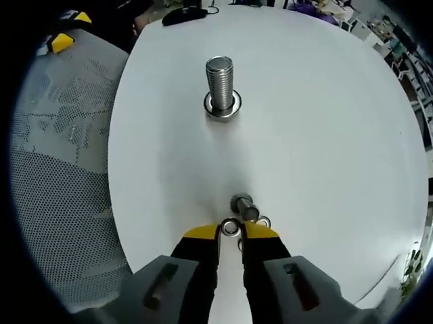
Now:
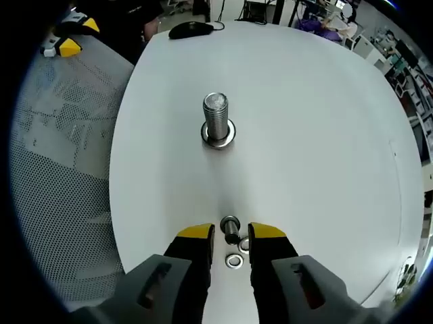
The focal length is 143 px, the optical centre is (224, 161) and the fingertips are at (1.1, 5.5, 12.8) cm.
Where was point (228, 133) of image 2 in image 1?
[233, 103]
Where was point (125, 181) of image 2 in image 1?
[124, 170]
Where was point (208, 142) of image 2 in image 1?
[212, 112]
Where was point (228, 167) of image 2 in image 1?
[235, 139]
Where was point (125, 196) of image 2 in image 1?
[125, 185]
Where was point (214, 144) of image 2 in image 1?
[219, 114]
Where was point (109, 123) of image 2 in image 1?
[107, 116]
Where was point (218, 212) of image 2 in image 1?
[225, 191]
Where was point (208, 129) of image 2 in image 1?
[212, 99]
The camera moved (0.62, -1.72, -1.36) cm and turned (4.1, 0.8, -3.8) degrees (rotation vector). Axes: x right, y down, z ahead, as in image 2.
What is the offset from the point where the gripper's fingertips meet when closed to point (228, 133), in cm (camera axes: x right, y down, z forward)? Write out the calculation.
In image 1: (233, 103)
Lens distortion: too large to triangulate
Depth: about 14.9 cm
Right of the camera = (x - centre x) * depth / focal length = (228 - 224) * 14.9 / 143 = 0.4 cm
Down from the camera = (y - centre y) * depth / focal length = (133 - 161) * 14.9 / 143 = -2.9 cm
From the fingertips = (right, down, depth) - fingertips = (0.4, -2.9, 14.9) - (1.1, 5.5, 12.8) = (-0.7, -8.4, 2.1) cm
If I closed now, would that point be between the fingertips? no
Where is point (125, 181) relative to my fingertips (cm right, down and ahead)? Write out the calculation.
In image 1: (124, 170)
Lens distortion: too large to triangulate
Depth: about 15.3 cm
Right of the camera: about -12.9 cm
Down from the camera: about 2.6 cm
From the fingertips = (right, down, depth) - fingertips = (-12.9, 2.6, 15.3) - (1.1, 5.5, 12.8) = (-14.0, -2.9, 2.5) cm
If I closed now, would that point be between the fingertips? no
